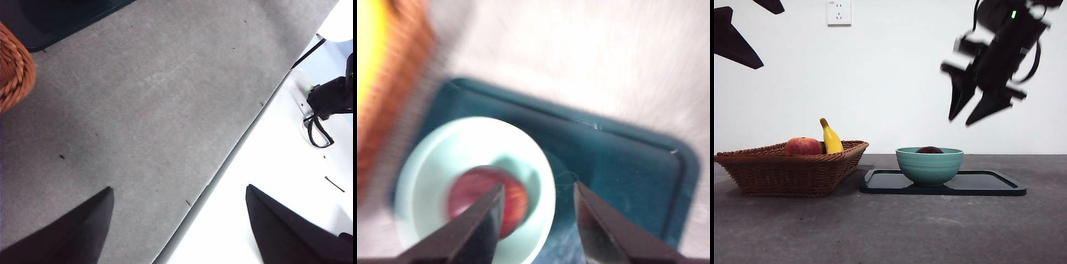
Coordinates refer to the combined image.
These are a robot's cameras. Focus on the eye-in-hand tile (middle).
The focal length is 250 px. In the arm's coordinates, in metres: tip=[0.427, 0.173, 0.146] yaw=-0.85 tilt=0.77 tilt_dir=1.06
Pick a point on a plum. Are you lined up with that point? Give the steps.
Plum: pixel (475, 183)
Spot straight below the gripper: (574, 205)
Error right in the image ≈ -0.065 m
Error up in the image ≈ 0.012 m
Image right, in the arm's axes = (cos(yaw), sin(yaw)) = (cos(-0.85), sin(-0.85)) = (0.660, -0.751)
Image up, in the arm's axes = (-sin(yaw), cos(yaw)) = (0.751, 0.660)
Move = error right × image right + error up × image up = -0.065 × (0.660, -0.751) + 0.012 × (0.751, 0.660) = (-0.034, 0.057) m
Goal = tip + move = (0.427, 0.173) + (-0.034, 0.057) = (0.393, 0.230) m
Length of the move = √((-0.034)² + 0.057²) = 0.066 m
Lined up (within 0.02 m)? 0.066 ≥ 0.02, so no
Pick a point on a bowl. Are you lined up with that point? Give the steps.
Bowl: pixel (429, 165)
Spot straight below the gripper: (574, 205)
Error right in the image ≈ -0.114 m
Error up in the image ≈ 0.029 m
Image right, in the arm's axes = (cos(yaw), sin(yaw)) = (cos(-0.85), sin(-0.85)) = (0.660, -0.751)
Image up, in the arm's axes = (-sin(yaw), cos(yaw)) = (0.751, 0.660)
Move = error right × image right + error up × image up = -0.114 × (0.660, -0.751) + 0.029 × (0.751, 0.660) = (-0.053, 0.105) m
Goal = tip + move = (0.427, 0.173) + (-0.053, 0.105) = (0.374, 0.278) m
Length of the move = √((-0.053)² + 0.105²) = 0.118 m
Lined up (within 0.02 m)? 0.118 ≥ 0.02, so no
